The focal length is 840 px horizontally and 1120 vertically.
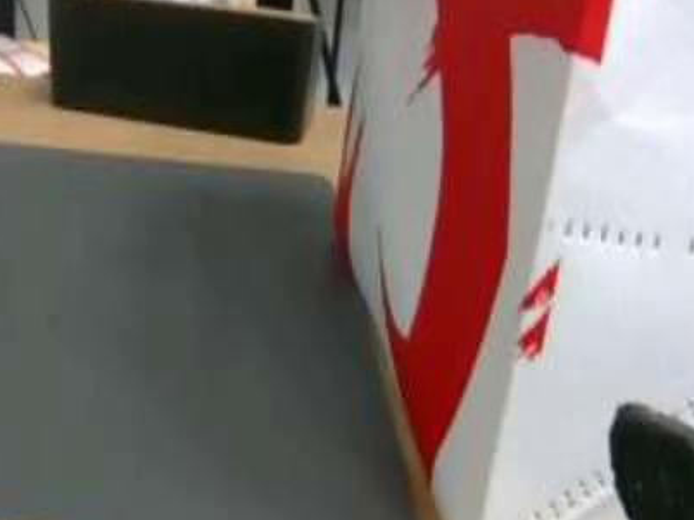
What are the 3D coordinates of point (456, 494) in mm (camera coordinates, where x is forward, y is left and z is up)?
(275, -34, -57)

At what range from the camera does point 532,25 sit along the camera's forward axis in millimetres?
233

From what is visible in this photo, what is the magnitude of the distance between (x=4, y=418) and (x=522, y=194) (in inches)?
7.84

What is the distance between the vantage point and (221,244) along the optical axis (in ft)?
1.635

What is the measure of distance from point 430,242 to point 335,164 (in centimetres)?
38.4

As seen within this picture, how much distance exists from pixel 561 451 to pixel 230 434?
0.134 m

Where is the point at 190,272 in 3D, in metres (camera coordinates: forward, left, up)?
(0.456, 0.087, -0.005)

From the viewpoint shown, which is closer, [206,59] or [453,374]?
[453,374]

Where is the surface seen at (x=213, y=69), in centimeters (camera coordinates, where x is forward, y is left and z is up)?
(70.1, 11.3, 11.7)

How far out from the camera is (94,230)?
1.600ft

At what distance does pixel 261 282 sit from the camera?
0.462m

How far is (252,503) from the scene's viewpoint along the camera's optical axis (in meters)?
0.289

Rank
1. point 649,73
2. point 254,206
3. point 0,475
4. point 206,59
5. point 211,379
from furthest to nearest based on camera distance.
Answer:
point 206,59 > point 254,206 > point 211,379 > point 0,475 > point 649,73

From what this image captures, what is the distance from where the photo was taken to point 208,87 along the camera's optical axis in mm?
704

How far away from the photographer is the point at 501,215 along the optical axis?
0.808ft

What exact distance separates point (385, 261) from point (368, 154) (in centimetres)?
5.9

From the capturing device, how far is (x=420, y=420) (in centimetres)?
31.3

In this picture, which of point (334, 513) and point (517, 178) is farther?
point (334, 513)

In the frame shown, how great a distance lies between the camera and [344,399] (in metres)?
0.364

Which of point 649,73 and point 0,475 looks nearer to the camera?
point 649,73

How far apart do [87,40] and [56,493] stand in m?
0.491

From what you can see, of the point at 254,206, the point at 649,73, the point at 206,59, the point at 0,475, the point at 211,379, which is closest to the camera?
the point at 649,73

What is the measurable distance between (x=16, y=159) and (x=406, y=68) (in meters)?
0.350
